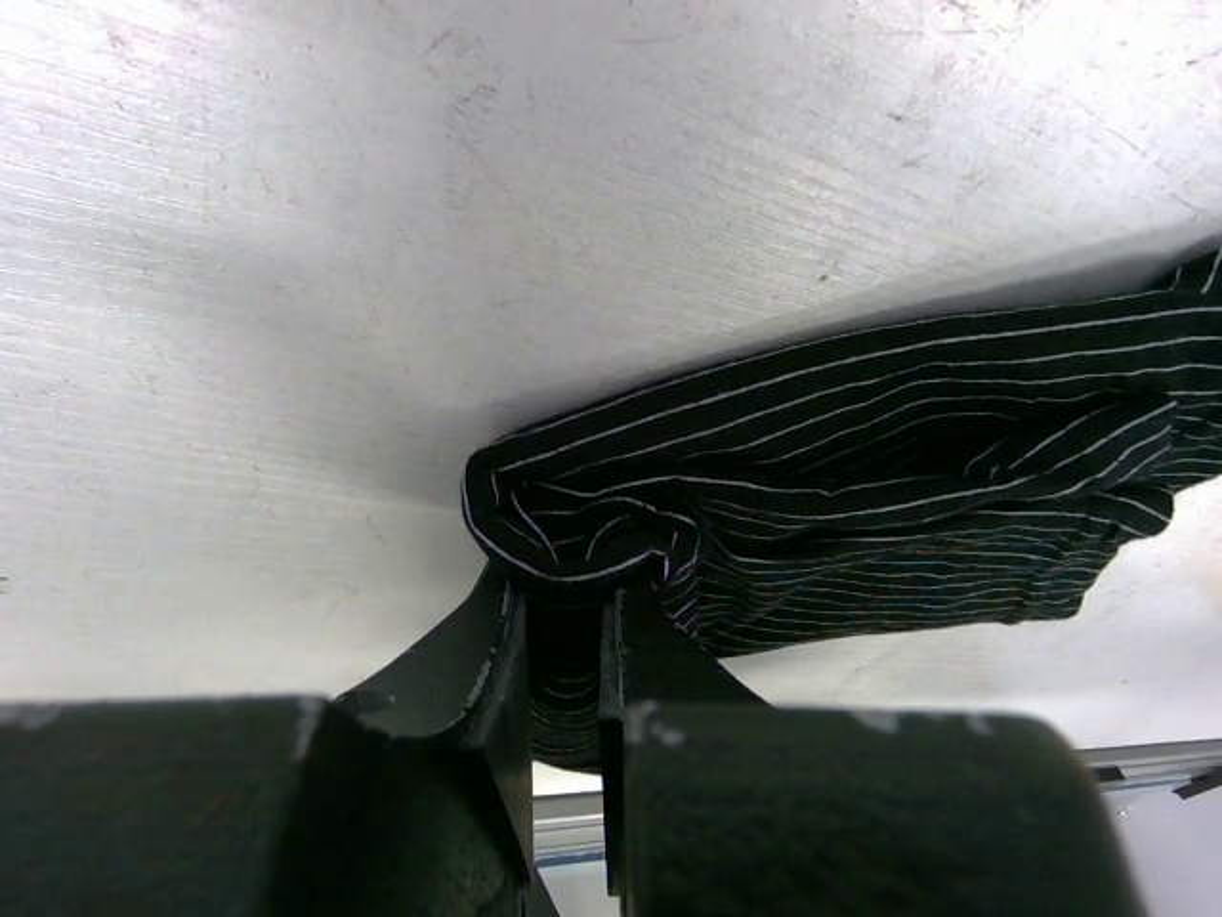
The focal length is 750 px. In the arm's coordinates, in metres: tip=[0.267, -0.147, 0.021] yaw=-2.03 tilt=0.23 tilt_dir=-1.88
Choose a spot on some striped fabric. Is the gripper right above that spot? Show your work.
Striped fabric: pixel (948, 469)
Spot straight below the gripper: (571, 511)
Gap right in the image ≈ 0.076 m
Gap up in the image ≈ 0.010 m
Image right, in the arm's axes = (cos(yaw), sin(yaw)) = (cos(-2.03), sin(-2.03)) = (-0.443, -0.896)
Image up, in the arm's axes = (-sin(yaw), cos(yaw)) = (0.896, -0.443)
Move = gap right · image right + gap up · image up = 0.076 · (-0.443, -0.896) + 0.010 · (0.896, -0.443) = (-0.025, -0.073) m
Goal = tip + move = (0.267, -0.147) + (-0.025, -0.073) = (0.242, -0.220) m
Distance to move = √((-0.025)² + (-0.073)²) = 0.077 m
Lined up (within 0.02 m)? 0.077 ≥ 0.02, so no
